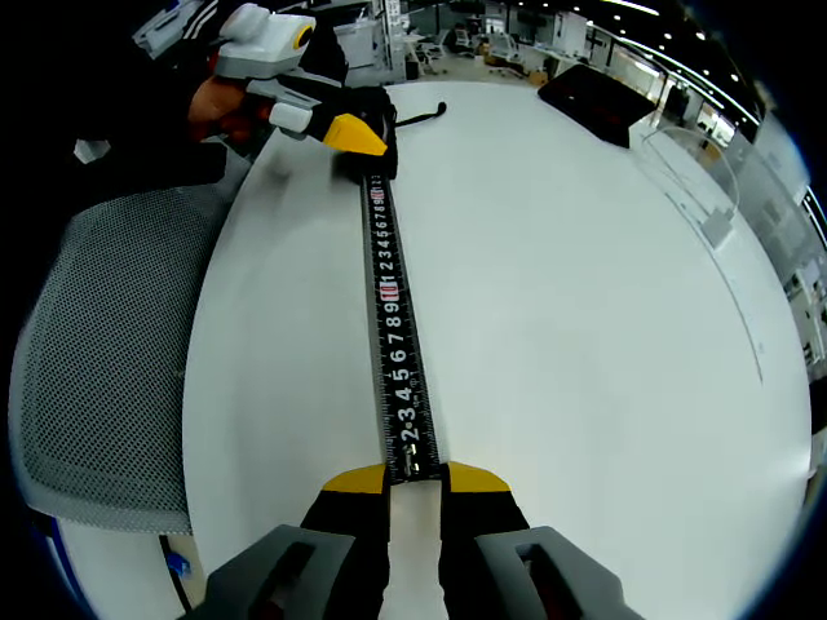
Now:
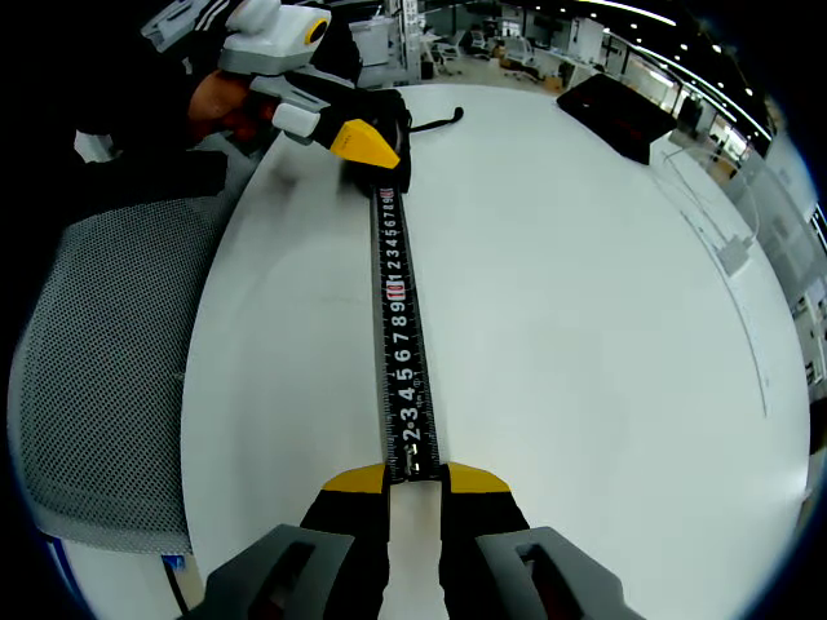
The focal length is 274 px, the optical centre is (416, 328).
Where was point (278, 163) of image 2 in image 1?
[272, 160]
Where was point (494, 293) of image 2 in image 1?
[479, 268]
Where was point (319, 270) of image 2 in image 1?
[315, 255]
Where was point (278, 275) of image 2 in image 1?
[276, 263]
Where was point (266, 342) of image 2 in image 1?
[267, 324]
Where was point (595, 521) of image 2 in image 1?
[592, 484]
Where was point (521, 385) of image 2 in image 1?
[508, 350]
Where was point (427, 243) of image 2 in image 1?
[414, 226]
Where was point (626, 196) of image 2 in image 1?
[606, 179]
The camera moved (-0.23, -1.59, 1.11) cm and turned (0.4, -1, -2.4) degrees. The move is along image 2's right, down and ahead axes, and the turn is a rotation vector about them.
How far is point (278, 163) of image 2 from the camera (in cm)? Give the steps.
Same point in image 1: (272, 160)
Lens distortion: too large to triangulate
Depth by eye ≈ 27.2 cm
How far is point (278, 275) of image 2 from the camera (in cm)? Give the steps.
Same point in image 1: (276, 263)
Lens distortion: too large to triangulate
Depth by eye ≈ 18.7 cm
